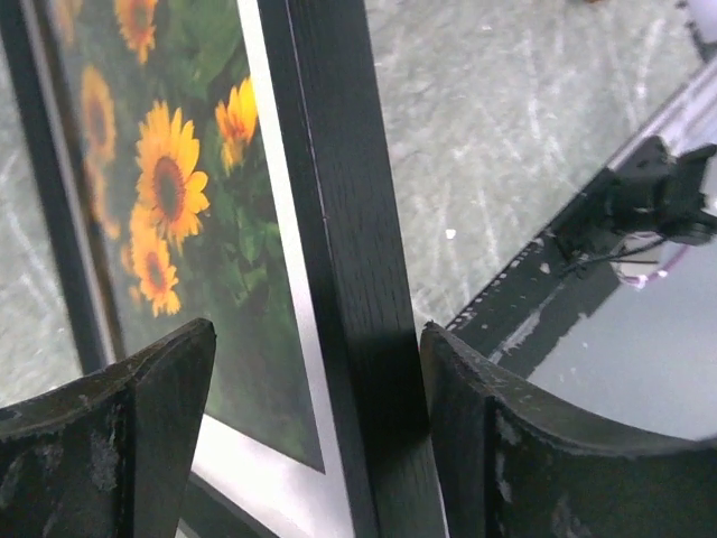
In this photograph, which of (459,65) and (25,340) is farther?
(459,65)

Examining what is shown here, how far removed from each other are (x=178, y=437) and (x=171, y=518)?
0.72 inches

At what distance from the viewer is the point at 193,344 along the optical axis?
0.125 m

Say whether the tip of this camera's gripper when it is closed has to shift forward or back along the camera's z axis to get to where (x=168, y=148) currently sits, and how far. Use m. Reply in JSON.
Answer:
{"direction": "forward", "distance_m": 0.041}

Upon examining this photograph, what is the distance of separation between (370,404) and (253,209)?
2.75 inches

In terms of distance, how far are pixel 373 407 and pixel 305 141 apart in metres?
0.069

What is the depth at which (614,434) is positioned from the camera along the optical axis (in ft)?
0.220

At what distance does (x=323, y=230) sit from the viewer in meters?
0.119

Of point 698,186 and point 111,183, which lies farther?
point 698,186

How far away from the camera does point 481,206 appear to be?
1.712ft

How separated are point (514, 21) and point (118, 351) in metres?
0.503

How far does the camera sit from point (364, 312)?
124 mm

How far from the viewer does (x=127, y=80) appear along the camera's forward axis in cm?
20.8

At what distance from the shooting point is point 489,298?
1.739ft

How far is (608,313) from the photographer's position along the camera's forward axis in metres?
0.597

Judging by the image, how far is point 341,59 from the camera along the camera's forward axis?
0.398 feet

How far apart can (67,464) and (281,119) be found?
87 millimetres

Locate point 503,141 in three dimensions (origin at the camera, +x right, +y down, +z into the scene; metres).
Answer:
(0.155, -0.137, 0.527)

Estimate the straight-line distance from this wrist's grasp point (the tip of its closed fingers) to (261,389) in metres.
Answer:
0.037

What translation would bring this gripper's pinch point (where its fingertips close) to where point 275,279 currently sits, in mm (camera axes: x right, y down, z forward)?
(-12, -15, 0)

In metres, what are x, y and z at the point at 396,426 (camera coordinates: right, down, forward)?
(0.010, 0.042, 0.129)

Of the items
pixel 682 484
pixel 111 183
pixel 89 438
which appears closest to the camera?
pixel 682 484

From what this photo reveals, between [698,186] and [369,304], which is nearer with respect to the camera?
[369,304]

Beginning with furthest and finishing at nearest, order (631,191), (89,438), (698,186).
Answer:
(631,191) → (698,186) → (89,438)

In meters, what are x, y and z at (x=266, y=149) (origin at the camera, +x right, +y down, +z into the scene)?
(-0.025, -0.032, 0.130)

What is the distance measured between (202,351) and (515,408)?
8.7 centimetres

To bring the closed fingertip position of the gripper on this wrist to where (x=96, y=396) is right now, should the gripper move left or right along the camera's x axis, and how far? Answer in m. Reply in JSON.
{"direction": "left", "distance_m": 0.033}
